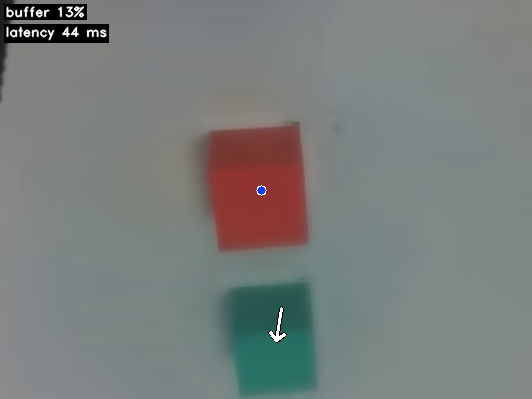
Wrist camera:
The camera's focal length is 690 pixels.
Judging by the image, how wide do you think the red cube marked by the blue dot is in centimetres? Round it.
5 cm

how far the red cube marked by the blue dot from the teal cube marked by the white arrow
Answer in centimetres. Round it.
9 cm

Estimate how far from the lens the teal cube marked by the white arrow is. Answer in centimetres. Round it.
38 cm

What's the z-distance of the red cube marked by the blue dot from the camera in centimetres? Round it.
33 cm

